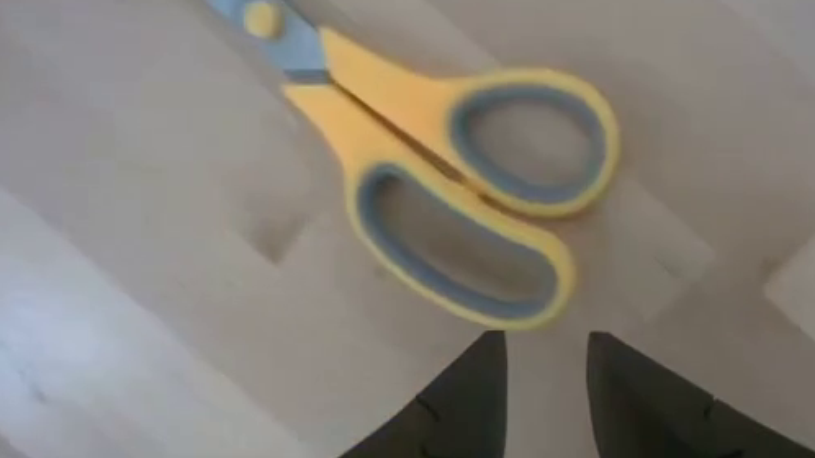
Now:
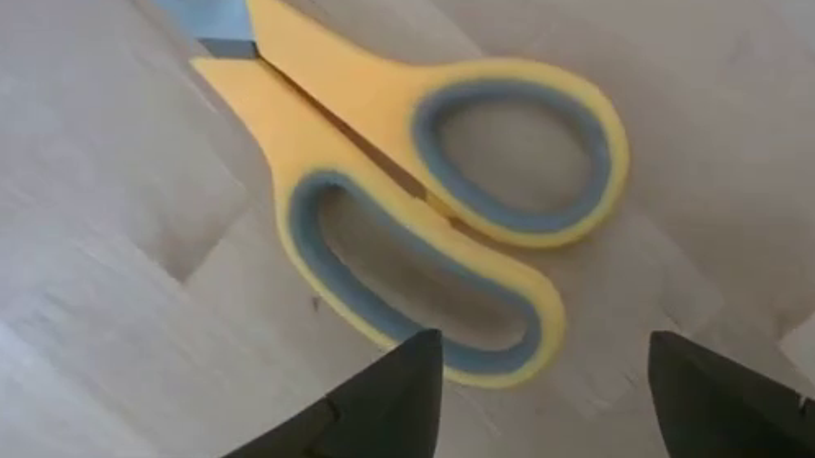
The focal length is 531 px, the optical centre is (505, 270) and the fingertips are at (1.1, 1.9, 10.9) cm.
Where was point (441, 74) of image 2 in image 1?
[470, 85]
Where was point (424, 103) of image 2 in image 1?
[458, 108]
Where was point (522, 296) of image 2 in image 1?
[542, 255]
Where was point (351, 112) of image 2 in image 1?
[401, 118]
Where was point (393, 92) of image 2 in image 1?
[434, 101]
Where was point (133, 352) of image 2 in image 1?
[237, 322]
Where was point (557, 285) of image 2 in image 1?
[568, 245]
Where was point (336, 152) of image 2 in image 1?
[391, 150]
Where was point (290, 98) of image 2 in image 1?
[356, 111]
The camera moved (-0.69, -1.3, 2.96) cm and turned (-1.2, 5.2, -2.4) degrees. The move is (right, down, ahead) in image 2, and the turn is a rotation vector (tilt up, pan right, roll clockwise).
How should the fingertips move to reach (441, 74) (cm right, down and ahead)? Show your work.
Same point in image 1: (470, 85)
Lens distortion: small
With the camera's turn undone = (470, 85) rotated by (1.2, -5.2, 2.4) degrees = (429, 68)
Parallax in x = 429 - 441 = -12 px
Pixels from centre = 429 - 505 = -76 px
Depth = (focal length × move right - pixels from centre × move ahead) / parallax = (531 × (-0.69) - (-76) × 2.96) / (-12) = (-366.39 - (-224.96)) / (-12) = -141.43 / (-12) = 11.8 cm
Right of the camera = (x - centre x) × depth / focal length = (441 - 505) × 11.8 / 531 = -1.4 cm
Down from the camera = (y - centre y) × depth / focal length = (74 - 270) × 11.8 / 531 = -4.4 cm
Offset = (right, down, depth) - fingertips = (-1.4, -4.4, 11.8) - (1.1, 1.9, 10.9) = (-2.5, -6.3, 0.9) cm
Is that point where the fingertips would close? no
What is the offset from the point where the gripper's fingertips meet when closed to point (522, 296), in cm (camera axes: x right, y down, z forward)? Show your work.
Same point in image 1: (542, 255)
Lens distortion: small
With the camera's turn undone = (542, 255) rotated by (1.2, -5.2, 2.4) degrees = (495, 244)
Parallax in y = 244 - 296 = -52 px
Pixels from centre = 244 - 270 = -26 px
Depth = (focal length × move down - pixels from centre × move ahead) / parallax = (531 × (-1.3) - (-26) × 2.96) / (-52) = (-690.3 - (-76.96)) / (-52) = -613.34 / (-52) = 11.8 cm
Right of the camera = (x - centre x) × depth / focal length = (522 - 505) × 11.8 / 531 = 0.4 cm
Down from the camera = (y - centre y) × depth / focal length = (296 - 270) × 11.8 / 531 = 0.6 cm
Offset = (right, down, depth) - fingertips = (0.4, 0.6, 11.8) - (1.1, 1.9, 10.9) = (-0.7, -1.3, 0.9) cm
Is that point where the fingertips would close? maybe
